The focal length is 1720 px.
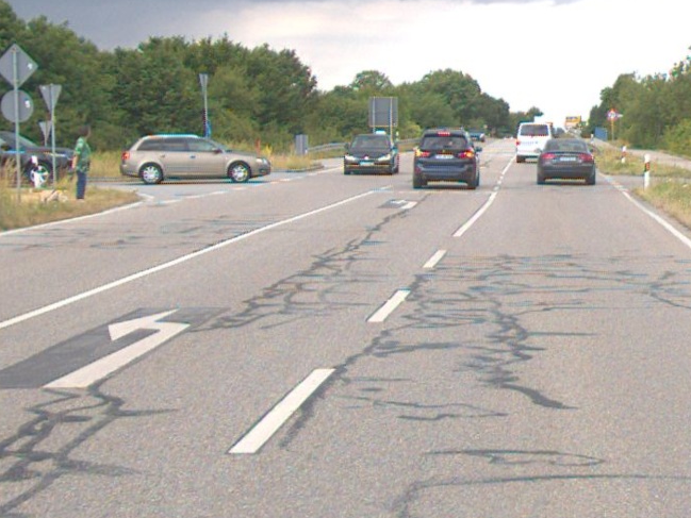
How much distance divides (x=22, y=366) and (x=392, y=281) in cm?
707

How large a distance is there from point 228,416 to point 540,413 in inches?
66.1

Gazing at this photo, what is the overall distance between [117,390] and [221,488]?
2.93 metres

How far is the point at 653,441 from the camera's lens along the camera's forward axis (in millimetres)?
8577

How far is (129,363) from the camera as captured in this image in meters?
11.8

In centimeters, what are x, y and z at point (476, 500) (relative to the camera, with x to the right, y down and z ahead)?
(55, 97, 733)

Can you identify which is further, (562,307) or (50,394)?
(562,307)

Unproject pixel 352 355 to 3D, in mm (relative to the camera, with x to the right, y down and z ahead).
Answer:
(64, 637, 12127)

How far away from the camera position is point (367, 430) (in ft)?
29.8

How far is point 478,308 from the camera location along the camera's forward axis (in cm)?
1514

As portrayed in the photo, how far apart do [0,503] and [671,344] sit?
6.27 metres

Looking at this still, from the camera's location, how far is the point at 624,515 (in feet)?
22.8

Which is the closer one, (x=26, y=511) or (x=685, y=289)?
(x=26, y=511)

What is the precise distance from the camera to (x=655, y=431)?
885 cm

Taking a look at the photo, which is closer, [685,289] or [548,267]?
[685,289]

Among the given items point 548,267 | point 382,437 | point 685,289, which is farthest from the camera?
point 548,267

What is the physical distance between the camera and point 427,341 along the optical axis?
1274 cm

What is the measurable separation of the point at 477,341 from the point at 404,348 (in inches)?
23.0

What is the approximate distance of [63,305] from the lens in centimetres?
1587

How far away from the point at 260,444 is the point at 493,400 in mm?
1831

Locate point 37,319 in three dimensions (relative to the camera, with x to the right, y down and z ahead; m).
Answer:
(-2.49, 0.46, 14.77)

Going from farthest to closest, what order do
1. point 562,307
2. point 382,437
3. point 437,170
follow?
1. point 437,170
2. point 562,307
3. point 382,437

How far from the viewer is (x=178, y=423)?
929cm
